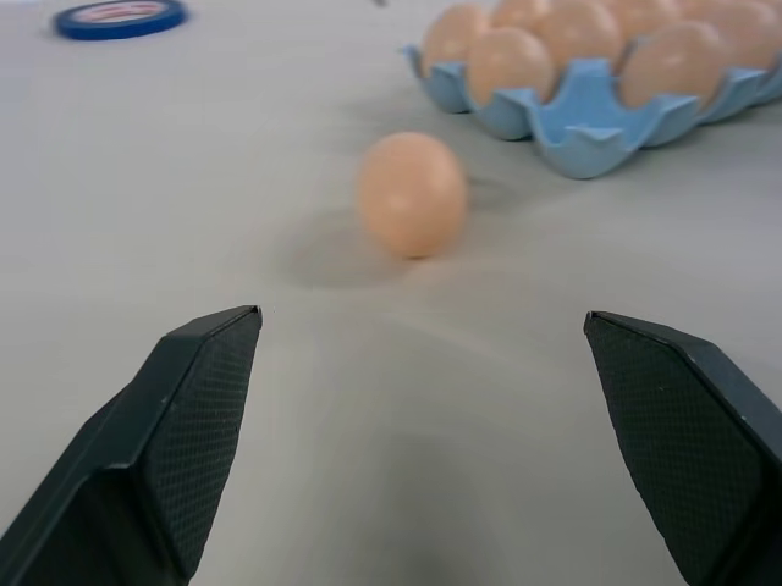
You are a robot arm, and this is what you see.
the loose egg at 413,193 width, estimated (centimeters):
3.9
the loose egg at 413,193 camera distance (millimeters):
159
